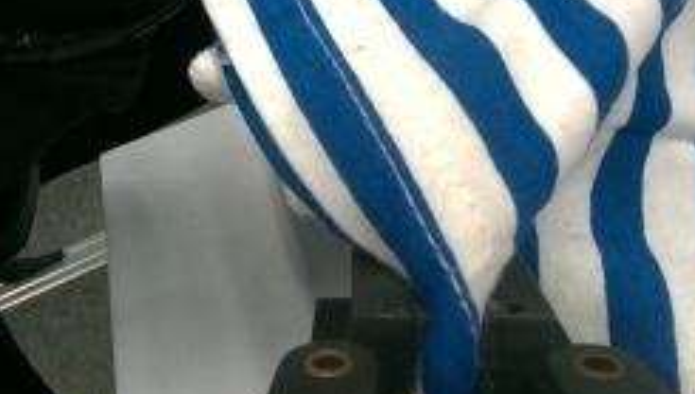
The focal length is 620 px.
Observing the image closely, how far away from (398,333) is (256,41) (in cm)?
5.0

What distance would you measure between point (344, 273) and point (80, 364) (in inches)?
41.07

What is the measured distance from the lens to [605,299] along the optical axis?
0.413ft

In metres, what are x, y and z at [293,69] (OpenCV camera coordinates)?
(-0.008, -0.019, 0.095)

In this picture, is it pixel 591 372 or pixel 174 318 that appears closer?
pixel 591 372

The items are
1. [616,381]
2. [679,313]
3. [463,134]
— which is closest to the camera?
[616,381]

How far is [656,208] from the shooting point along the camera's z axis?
0.476 feet

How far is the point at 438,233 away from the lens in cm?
8.4

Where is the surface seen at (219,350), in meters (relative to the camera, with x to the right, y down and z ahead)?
(-0.062, 0.075, 0.298)

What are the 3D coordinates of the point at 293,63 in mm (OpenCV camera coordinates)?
(-8, -20, 95)

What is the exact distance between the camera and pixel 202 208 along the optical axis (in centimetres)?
36.1

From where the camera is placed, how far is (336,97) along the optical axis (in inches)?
3.64

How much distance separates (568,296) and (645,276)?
1.9cm

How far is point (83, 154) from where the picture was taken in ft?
4.13

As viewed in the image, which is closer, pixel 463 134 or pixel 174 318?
pixel 463 134

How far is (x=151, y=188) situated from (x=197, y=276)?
0.08 metres

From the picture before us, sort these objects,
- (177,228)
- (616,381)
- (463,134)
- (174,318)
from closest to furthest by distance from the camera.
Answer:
(616,381) → (463,134) → (174,318) → (177,228)

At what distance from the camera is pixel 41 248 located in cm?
138.1

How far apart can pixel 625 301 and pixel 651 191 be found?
0.123 feet

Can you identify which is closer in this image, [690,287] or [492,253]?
[492,253]

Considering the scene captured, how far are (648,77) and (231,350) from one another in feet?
0.72

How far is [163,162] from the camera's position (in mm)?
395

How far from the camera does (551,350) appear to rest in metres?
0.07
